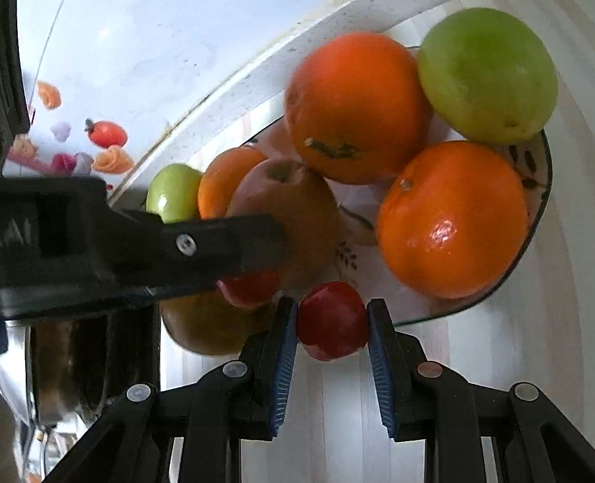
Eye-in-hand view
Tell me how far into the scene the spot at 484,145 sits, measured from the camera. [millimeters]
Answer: About 101 mm.
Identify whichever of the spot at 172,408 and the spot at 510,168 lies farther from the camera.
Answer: The spot at 510,168.
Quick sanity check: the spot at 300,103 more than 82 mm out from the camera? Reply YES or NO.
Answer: YES.
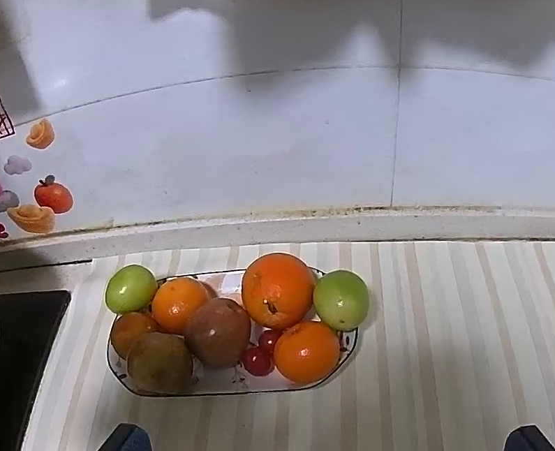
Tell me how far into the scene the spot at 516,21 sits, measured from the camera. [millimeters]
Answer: About 348 mm.
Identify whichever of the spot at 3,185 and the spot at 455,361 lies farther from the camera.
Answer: The spot at 3,185.
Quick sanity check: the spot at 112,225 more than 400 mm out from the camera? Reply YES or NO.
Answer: YES.
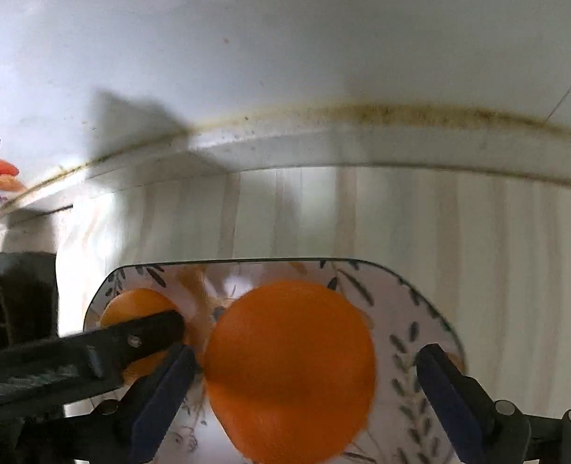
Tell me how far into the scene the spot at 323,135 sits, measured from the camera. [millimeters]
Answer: About 153 mm.
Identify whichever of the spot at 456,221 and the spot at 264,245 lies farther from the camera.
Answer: The spot at 264,245.
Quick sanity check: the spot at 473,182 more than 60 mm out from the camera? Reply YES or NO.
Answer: YES.
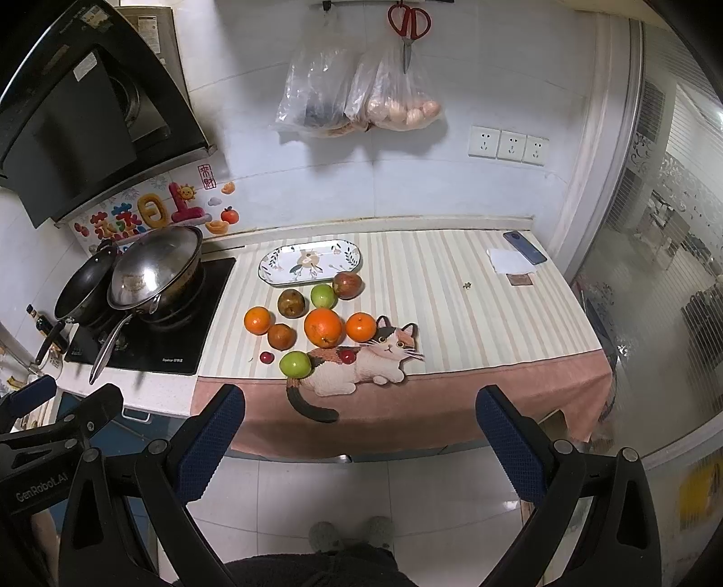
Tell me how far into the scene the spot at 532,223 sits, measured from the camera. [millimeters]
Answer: About 814 mm.
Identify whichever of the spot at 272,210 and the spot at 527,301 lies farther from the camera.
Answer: The spot at 272,210.
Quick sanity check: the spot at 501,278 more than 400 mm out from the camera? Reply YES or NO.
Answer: YES.
